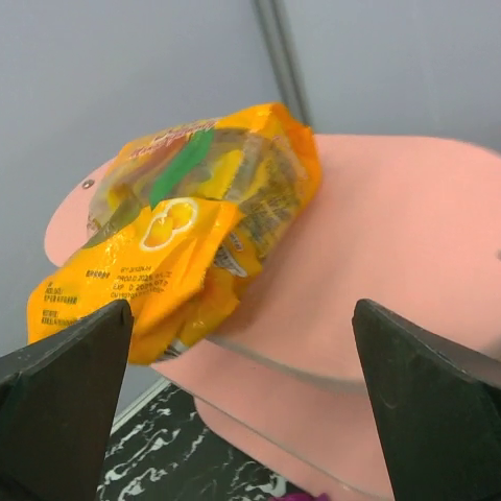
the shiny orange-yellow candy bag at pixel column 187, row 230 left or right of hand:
Left
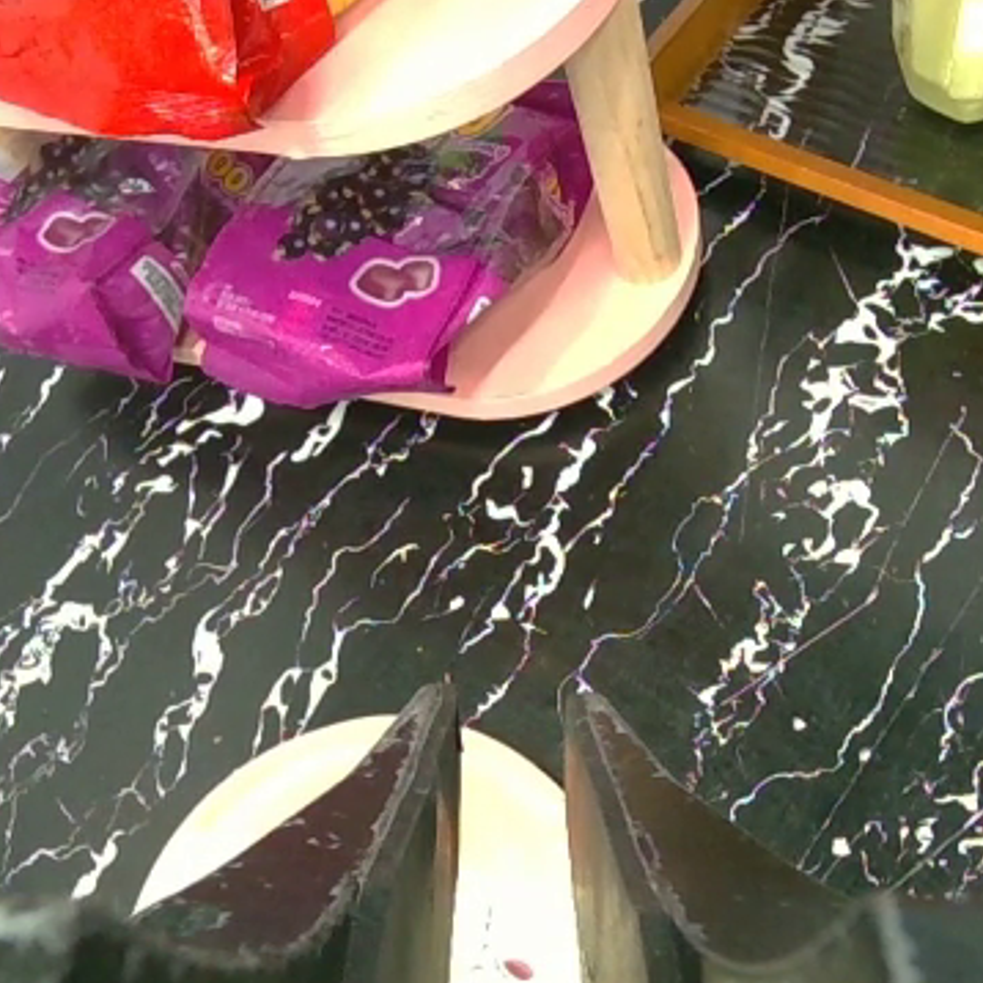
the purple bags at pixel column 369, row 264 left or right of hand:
Left
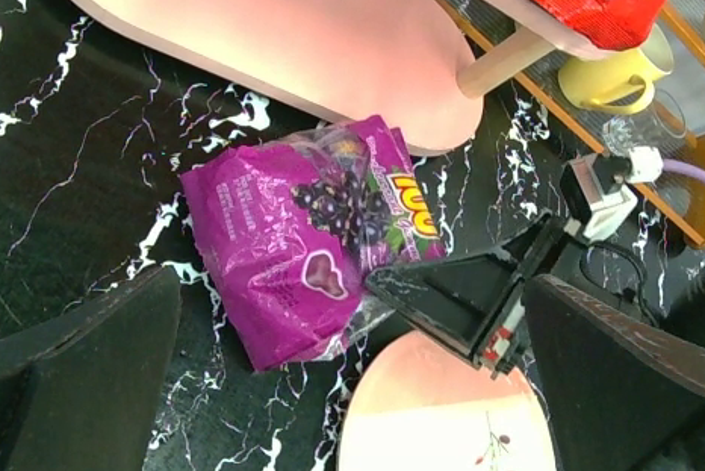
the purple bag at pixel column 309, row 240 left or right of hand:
Left
